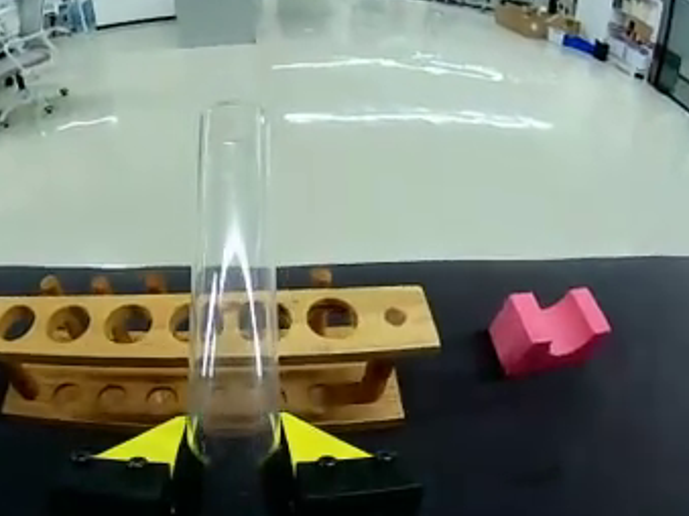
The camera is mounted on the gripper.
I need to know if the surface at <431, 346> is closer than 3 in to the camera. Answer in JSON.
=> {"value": false}
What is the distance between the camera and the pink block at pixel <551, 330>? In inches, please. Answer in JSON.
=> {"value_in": 10.5}
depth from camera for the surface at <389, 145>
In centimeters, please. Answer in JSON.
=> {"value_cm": 218.4}
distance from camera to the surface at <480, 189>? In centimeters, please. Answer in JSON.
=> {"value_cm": 199.2}
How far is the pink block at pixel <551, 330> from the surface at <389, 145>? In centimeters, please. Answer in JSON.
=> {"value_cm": 202.0}
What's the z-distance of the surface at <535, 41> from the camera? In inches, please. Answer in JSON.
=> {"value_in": 183.6}
